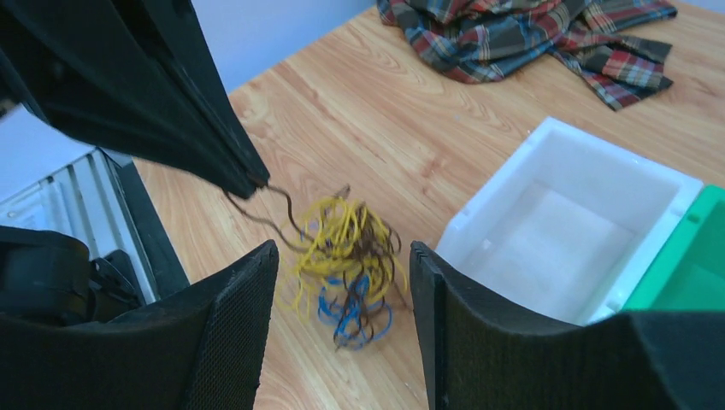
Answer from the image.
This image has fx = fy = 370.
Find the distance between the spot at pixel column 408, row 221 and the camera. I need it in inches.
15.0

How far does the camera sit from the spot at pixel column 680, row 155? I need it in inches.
14.3

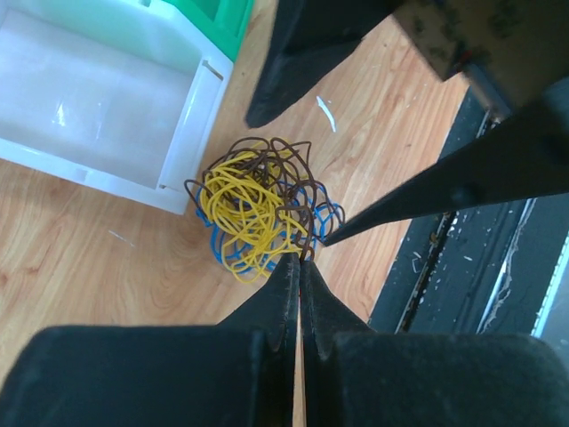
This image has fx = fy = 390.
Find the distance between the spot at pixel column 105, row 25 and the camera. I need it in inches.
10.7

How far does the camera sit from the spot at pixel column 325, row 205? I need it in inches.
12.7

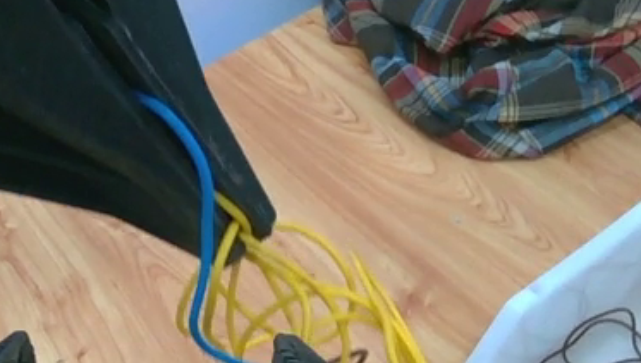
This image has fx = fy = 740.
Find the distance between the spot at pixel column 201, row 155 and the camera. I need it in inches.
5.3

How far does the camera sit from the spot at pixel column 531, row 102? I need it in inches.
22.5

